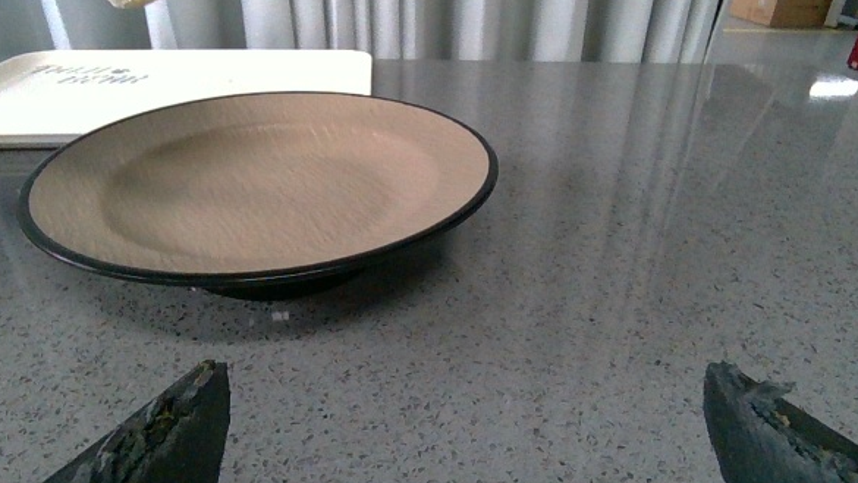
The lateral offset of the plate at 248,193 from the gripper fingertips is 9.5 centimetres to the left.
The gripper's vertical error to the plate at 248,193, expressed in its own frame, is 6.5 centimetres down.
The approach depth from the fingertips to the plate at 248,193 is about 21.7 centimetres.
